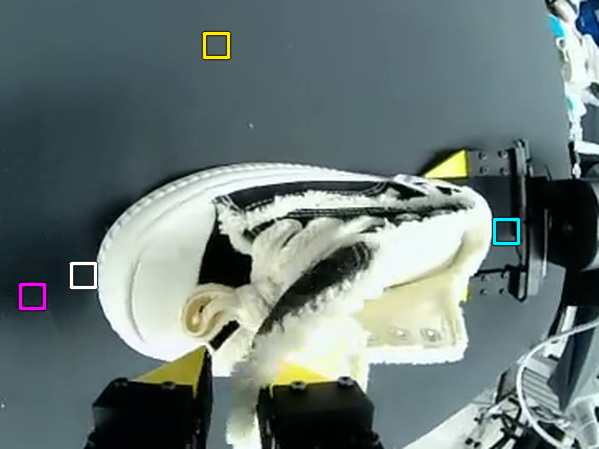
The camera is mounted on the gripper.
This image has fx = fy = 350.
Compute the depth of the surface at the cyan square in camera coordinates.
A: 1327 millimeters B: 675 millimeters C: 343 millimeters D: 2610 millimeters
C
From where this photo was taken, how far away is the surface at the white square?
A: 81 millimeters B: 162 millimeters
B
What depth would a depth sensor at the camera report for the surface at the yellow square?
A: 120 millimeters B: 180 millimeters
B
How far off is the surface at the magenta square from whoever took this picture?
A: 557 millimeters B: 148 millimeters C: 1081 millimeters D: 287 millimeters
B
